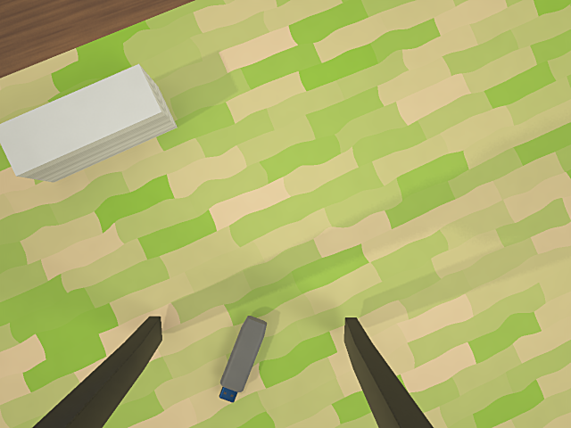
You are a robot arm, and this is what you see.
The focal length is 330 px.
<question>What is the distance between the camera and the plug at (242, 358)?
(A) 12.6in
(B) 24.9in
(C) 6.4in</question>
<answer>C</answer>
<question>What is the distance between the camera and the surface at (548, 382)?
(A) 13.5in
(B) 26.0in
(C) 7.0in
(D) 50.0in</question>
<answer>C</answer>
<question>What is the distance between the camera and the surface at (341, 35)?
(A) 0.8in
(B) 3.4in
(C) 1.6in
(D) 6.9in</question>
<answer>D</answer>
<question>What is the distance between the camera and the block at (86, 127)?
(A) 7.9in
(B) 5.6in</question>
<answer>B</answer>
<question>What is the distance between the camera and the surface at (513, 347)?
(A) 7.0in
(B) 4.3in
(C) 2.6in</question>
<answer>A</answer>
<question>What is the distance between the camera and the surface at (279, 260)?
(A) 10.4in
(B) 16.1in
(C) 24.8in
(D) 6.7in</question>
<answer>D</answer>
